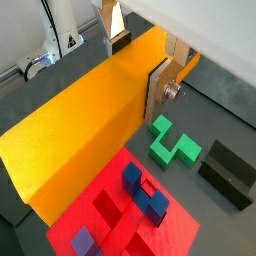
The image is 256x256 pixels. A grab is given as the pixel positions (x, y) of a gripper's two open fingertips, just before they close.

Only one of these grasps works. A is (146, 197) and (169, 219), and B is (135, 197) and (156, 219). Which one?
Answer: A

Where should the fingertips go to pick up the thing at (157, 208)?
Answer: [[146, 197], [167, 221]]

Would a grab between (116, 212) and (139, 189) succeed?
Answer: No

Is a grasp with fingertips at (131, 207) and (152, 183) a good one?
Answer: No

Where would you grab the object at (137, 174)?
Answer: [[124, 203], [138, 160]]

